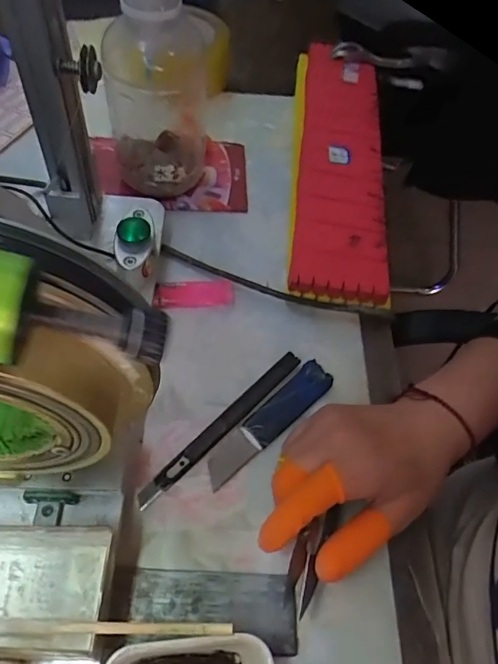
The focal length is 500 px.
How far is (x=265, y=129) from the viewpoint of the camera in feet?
1.63

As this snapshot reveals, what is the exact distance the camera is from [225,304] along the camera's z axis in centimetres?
38.0

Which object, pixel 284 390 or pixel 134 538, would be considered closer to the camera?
pixel 134 538

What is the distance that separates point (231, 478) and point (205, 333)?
10.8 centimetres

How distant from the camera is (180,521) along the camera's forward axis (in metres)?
0.29

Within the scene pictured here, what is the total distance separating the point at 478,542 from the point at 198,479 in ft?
0.61

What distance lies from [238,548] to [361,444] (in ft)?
0.31

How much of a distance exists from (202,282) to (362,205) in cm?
14.9

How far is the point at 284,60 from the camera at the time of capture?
2.595 ft

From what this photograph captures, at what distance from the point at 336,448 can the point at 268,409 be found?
0.07 m

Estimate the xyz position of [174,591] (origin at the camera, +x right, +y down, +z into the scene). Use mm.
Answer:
(-40, 140, 270)

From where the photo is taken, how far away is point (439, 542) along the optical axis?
1.121 ft

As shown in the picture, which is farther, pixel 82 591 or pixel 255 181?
pixel 255 181

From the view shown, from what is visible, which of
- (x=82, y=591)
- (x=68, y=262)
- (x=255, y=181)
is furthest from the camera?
(x=255, y=181)

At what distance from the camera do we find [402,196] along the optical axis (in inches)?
43.72

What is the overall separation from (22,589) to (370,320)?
0.28m

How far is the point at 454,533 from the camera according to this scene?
338 millimetres

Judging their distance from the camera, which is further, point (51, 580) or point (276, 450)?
point (276, 450)

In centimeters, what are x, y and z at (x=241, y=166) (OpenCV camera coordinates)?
(-0.7, -15.5, 46.6)

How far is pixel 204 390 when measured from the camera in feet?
1.12

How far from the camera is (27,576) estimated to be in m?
0.25

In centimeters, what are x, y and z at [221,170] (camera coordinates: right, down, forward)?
(-2.5, -14.8, 45.9)

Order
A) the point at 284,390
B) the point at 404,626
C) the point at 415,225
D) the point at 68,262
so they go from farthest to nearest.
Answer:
1. the point at 415,225
2. the point at 284,390
3. the point at 404,626
4. the point at 68,262
